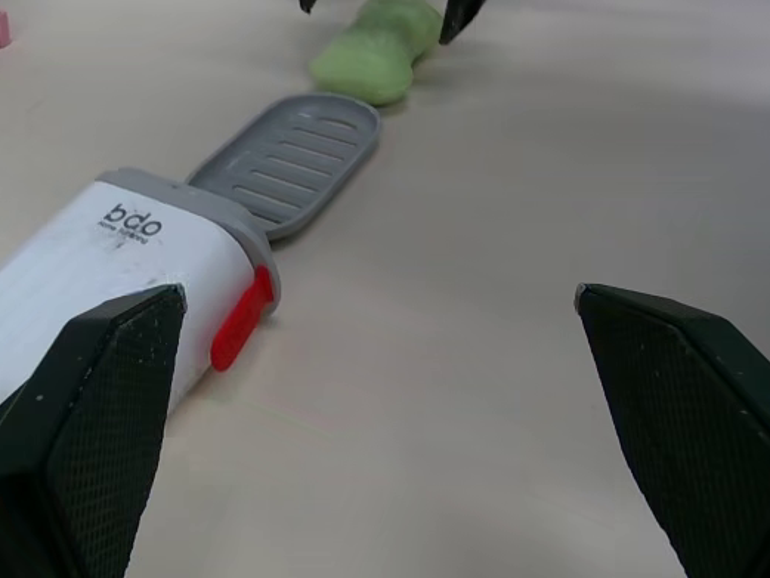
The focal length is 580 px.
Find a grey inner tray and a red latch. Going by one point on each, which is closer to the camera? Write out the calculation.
Grey inner tray: at (287, 164), depth ≈ 24.2 cm
Red latch: at (257, 297), depth ≈ 17.1 cm
Depths: 17.1 < 24.2
Closer to the camera: red latch
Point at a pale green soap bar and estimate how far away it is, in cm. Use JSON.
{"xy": [368, 61], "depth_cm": 26.9}
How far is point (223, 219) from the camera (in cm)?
16.9
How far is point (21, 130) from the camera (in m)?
0.285
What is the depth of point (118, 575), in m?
0.072
